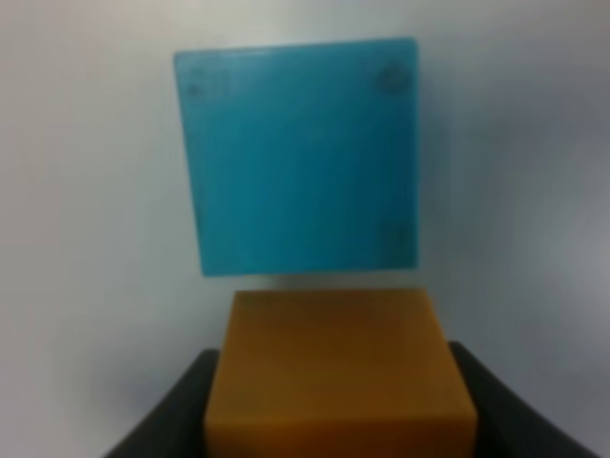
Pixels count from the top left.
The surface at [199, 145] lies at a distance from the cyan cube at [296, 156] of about 17 mm.
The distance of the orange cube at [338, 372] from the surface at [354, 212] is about 29 mm.
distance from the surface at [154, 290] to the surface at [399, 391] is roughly 80 mm
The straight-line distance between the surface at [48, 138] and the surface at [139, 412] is 78 mm.
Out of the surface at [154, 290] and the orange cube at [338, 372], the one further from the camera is the surface at [154, 290].
